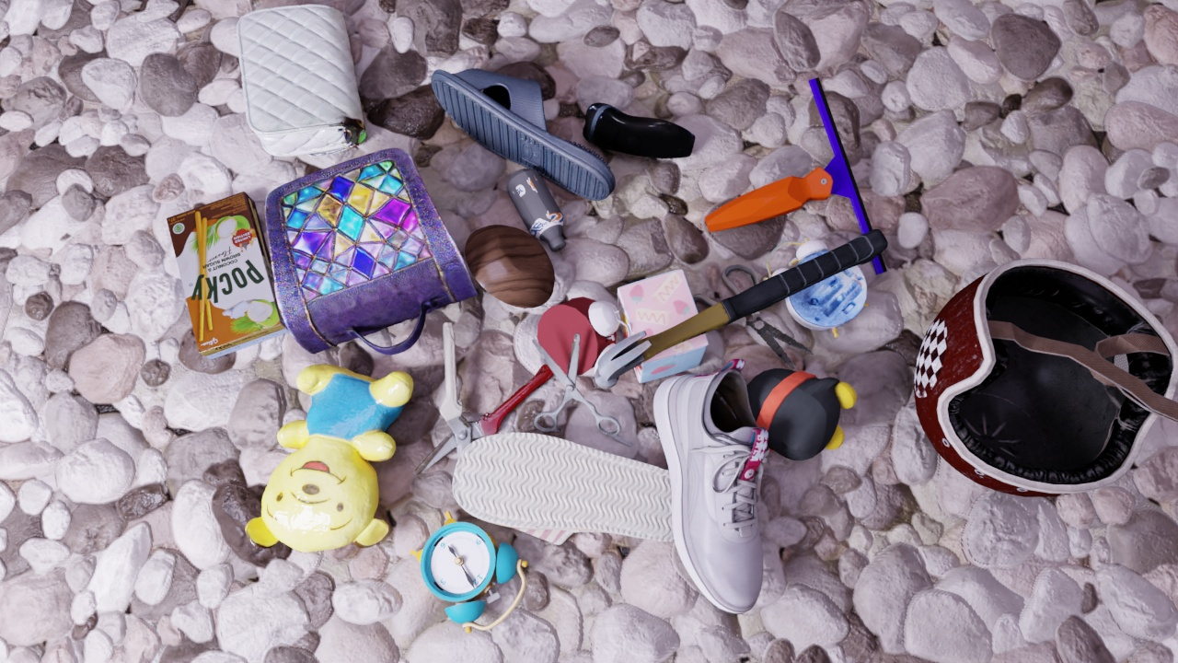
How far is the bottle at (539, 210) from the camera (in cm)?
103.6
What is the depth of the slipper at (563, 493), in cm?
93.7
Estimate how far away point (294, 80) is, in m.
1.05
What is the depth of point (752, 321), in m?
0.97
